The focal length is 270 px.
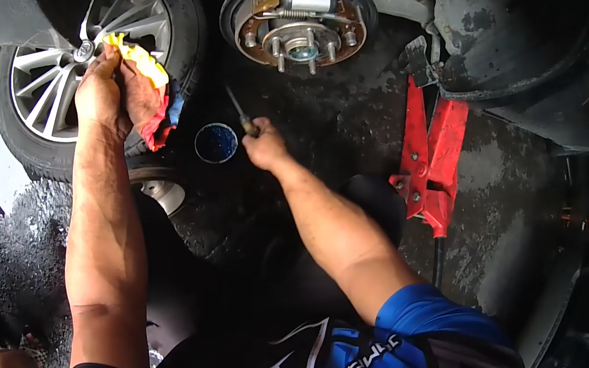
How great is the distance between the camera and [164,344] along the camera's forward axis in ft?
1.123

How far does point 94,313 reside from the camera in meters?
0.204

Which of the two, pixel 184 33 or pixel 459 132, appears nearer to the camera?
pixel 184 33

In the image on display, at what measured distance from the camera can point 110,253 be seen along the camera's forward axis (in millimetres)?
235

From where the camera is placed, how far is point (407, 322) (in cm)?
23.1

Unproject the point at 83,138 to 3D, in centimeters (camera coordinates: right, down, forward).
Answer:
(-23.8, -4.9, 23.3)

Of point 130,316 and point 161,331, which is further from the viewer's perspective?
point 161,331

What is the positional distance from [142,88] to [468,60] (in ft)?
2.341

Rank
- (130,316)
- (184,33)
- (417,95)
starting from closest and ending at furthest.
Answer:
(130,316)
(184,33)
(417,95)

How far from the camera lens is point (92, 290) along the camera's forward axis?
0.697ft

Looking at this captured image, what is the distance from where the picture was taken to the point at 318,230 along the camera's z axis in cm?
39.0

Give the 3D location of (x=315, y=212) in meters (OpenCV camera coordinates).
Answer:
(0.033, 0.042, 0.404)

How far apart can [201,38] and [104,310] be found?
0.532m

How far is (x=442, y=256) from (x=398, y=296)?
584 millimetres

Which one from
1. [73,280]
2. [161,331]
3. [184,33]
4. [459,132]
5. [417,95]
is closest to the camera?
[73,280]

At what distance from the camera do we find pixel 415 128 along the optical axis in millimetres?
828

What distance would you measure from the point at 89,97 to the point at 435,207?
867 millimetres

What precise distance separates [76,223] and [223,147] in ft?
1.569

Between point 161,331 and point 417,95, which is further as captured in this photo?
point 417,95

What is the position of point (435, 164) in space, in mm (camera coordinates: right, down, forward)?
(454, -55, 772)

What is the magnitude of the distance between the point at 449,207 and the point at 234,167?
0.701 metres

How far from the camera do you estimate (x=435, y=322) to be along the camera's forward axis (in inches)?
8.14

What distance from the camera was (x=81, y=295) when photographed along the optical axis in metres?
0.206
